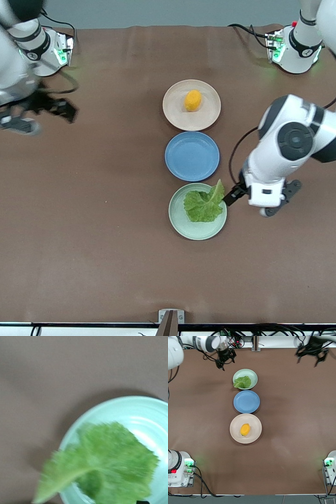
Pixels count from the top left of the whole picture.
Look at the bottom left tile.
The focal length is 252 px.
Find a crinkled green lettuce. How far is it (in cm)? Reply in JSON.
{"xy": [106, 465], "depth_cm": 33.5}
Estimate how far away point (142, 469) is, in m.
0.34
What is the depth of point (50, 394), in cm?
33.3
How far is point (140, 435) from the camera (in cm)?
34.5
